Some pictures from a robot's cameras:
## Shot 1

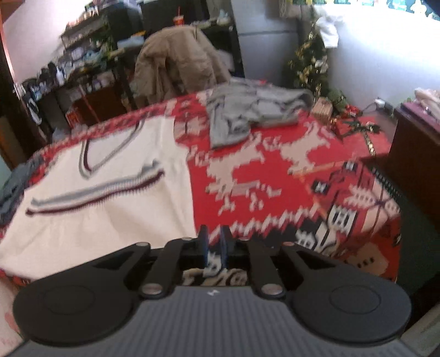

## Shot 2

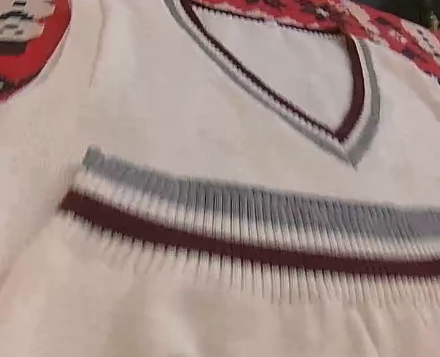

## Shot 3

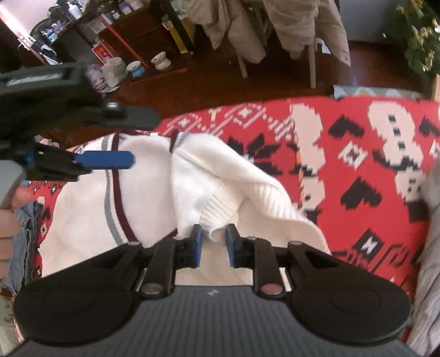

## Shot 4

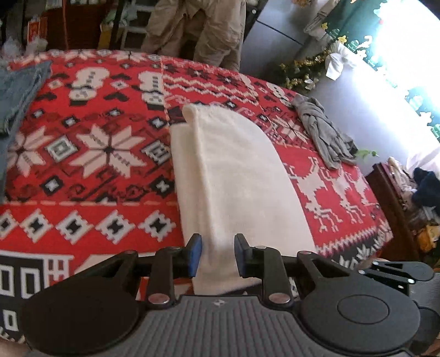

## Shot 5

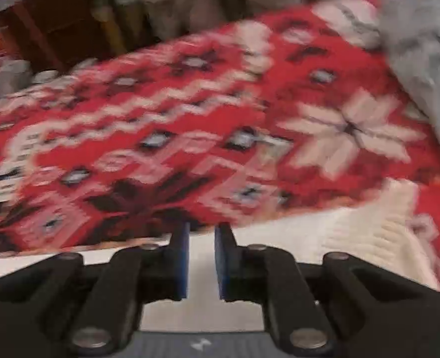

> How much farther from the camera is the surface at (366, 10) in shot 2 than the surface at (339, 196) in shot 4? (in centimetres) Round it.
20 cm.
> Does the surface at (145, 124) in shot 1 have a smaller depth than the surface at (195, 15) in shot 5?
Yes.
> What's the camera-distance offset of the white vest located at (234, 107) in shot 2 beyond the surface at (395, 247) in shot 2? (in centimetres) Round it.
5 cm.
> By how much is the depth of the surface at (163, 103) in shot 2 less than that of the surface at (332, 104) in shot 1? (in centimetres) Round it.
75 cm.
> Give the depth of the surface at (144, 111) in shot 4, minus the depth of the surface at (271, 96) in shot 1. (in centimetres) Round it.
-12 cm.
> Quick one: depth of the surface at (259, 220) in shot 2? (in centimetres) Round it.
22 cm.
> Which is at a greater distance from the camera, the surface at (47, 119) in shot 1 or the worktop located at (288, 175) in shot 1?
The surface at (47, 119) in shot 1.
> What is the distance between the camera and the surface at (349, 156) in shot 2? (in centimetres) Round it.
29 cm.
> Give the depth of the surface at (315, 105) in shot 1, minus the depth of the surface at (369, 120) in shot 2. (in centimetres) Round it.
70 cm.
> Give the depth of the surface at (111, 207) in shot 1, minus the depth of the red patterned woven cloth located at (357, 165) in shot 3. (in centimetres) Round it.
10 cm.
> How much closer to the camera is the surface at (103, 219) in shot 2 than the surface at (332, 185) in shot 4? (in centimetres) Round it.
19 cm.
